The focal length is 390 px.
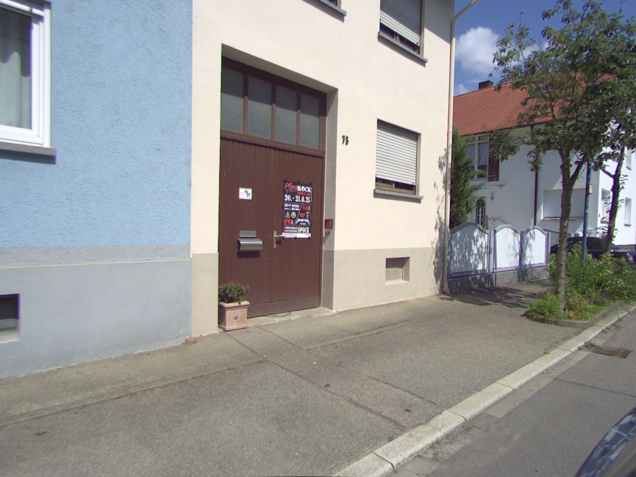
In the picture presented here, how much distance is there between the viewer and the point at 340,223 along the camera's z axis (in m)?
6.53

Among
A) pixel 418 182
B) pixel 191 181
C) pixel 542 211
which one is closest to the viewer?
pixel 191 181

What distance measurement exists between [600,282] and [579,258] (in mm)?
685

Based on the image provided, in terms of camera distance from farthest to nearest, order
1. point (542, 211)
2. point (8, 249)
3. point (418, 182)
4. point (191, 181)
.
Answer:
point (542, 211), point (418, 182), point (191, 181), point (8, 249)

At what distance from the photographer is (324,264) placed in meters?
6.58

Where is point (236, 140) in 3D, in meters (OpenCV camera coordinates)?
(-1.12, -1.30, 5.38)

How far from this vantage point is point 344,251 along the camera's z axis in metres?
6.60

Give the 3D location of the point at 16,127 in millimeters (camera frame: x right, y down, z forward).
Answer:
(-2793, -994, 3554)

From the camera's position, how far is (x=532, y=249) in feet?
40.9

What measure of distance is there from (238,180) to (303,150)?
1310 mm

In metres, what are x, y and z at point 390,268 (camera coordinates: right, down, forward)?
(1.40, 0.57, 7.73)

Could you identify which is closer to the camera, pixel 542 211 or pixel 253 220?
pixel 253 220

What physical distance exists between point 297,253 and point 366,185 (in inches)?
69.7

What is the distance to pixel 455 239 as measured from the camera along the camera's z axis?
9.35 metres

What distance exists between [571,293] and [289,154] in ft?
20.0

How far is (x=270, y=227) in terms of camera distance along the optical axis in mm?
5852

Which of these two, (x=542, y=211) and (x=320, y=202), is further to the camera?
(x=542, y=211)

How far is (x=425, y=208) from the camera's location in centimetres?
832

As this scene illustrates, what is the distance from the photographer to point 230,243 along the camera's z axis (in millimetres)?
5368

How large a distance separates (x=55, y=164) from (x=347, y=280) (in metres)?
4.44

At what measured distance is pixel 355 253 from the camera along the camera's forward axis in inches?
268

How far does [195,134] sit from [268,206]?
5.06 ft

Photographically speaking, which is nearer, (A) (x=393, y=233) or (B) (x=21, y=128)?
(B) (x=21, y=128)
